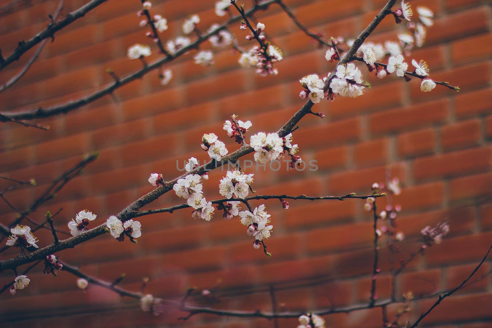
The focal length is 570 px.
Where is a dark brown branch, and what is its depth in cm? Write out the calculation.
Pixel: (263, 197)
Edge pixels: (135, 215), (385, 194)
Span in pixels = sqrt((385 - 135)**2 + (215 - 194)**2) = 251 px
Real span ~ 32.9 cm
Depth = focal length * real span / span in pixels = 570 * 32.9 / 251 = 74.7 cm
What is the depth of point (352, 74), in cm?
76.3
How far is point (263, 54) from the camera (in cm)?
95.0
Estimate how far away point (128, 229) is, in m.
0.79
